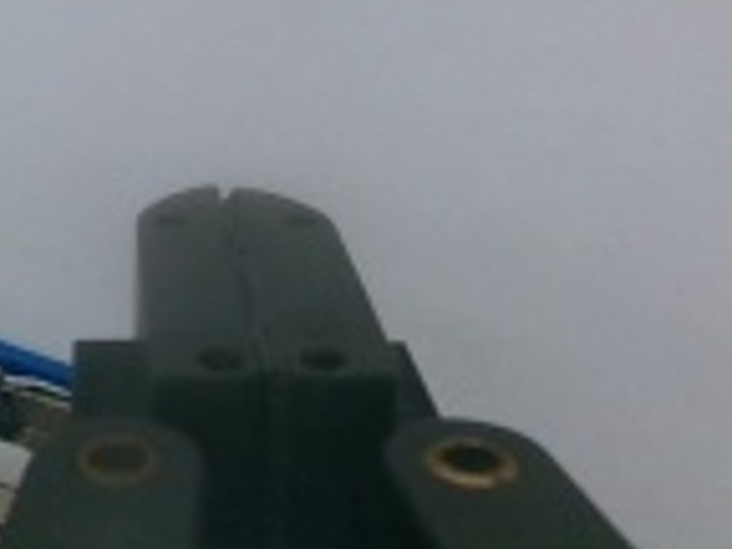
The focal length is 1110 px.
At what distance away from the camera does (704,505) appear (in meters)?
0.156

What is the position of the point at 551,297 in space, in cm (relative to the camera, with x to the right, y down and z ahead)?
(2.7, 0.3, 17.5)

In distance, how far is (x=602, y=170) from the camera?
196 millimetres

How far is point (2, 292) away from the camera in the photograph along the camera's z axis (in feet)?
0.512

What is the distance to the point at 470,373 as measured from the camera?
16.3cm

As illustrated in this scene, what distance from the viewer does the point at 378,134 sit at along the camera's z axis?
19.2 cm

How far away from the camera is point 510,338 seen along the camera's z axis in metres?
0.169

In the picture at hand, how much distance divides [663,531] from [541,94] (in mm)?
84

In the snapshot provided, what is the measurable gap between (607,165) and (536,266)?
0.095 ft

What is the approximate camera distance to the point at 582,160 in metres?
0.197

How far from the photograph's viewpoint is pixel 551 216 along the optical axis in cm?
18.6

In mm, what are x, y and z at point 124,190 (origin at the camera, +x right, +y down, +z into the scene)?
(-38, -13, 173)

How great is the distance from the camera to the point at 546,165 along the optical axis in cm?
19.5

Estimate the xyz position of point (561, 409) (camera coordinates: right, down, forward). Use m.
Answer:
(0.026, 0.018, 0.162)
